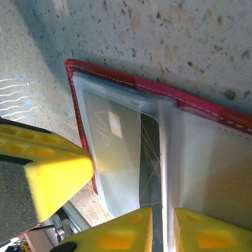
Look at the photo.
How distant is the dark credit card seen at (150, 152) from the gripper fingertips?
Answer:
The gap is 30 millimetres.
